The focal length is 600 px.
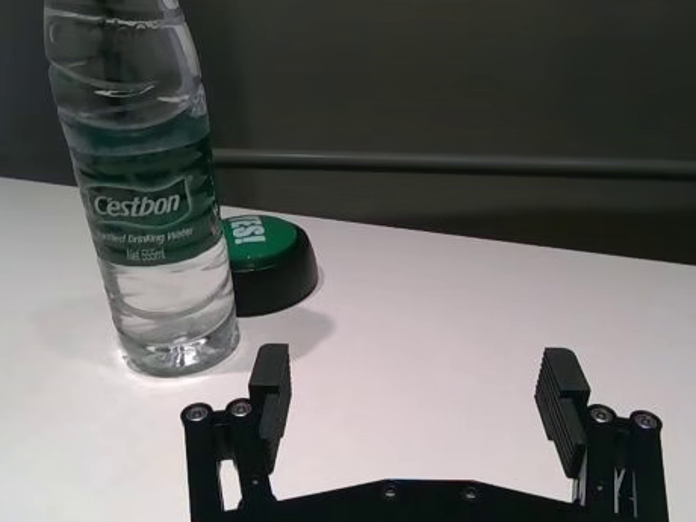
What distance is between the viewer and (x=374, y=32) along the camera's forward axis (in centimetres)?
84.0

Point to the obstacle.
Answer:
(142, 164)

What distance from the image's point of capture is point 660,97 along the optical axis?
80.6 centimetres

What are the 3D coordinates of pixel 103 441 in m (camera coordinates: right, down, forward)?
(-0.111, 0.082, 0.273)

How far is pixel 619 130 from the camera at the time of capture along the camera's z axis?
839 millimetres

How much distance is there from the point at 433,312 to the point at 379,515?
0.264 metres

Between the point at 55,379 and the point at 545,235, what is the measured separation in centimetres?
79.7

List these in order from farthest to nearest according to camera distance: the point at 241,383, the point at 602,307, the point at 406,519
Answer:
the point at 602,307
the point at 241,383
the point at 406,519

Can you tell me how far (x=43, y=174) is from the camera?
2.311 feet

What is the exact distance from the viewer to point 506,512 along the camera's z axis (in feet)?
0.341

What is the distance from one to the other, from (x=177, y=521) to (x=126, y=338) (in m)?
0.109

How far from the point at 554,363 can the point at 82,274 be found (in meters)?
0.346

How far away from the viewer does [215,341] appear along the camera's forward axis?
315mm

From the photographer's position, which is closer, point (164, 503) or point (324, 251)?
point (164, 503)

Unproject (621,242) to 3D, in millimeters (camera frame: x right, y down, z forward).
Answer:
(435, -29, 929)

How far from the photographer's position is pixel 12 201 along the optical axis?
52.6cm

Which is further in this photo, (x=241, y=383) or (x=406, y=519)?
(x=241, y=383)

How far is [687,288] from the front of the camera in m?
0.380
